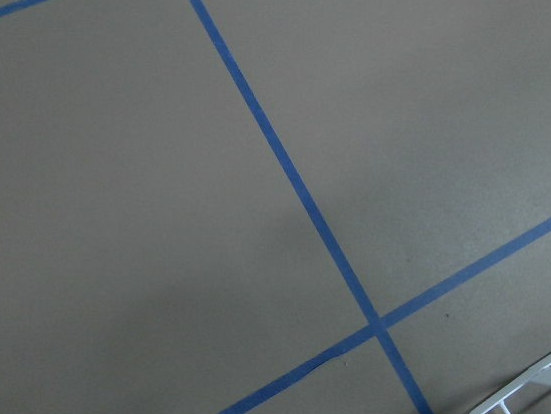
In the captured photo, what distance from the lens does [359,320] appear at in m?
0.38

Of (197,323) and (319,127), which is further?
(319,127)

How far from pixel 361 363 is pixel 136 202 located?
0.735 ft

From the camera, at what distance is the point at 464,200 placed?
0.40 metres

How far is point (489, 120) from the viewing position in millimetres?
423

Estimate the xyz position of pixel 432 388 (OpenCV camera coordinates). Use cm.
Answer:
(12.6, 14.5, 36.8)

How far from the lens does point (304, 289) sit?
14.86 inches

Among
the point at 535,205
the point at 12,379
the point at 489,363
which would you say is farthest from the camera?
the point at 535,205

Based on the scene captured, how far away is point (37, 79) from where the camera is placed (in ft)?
1.31

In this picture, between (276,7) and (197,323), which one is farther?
(276,7)

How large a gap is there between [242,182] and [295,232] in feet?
0.20

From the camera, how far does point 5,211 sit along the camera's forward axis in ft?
1.23

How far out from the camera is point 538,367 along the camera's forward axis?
14.59 inches

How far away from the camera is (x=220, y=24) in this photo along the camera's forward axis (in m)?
0.42

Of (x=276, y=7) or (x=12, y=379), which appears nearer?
(x=12, y=379)

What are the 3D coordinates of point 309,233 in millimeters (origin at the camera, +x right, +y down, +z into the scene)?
(29, 23, 388)

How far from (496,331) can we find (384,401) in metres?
0.11

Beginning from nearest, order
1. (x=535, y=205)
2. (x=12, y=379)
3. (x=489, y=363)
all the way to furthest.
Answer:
1. (x=12, y=379)
2. (x=489, y=363)
3. (x=535, y=205)

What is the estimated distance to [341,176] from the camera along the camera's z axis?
0.40m

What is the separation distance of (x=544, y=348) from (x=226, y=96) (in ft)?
1.14

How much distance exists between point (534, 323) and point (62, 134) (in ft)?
1.41

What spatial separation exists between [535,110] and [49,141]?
0.44 metres

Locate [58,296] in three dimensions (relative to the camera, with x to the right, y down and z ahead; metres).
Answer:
(-0.167, 0.069, 0.363)
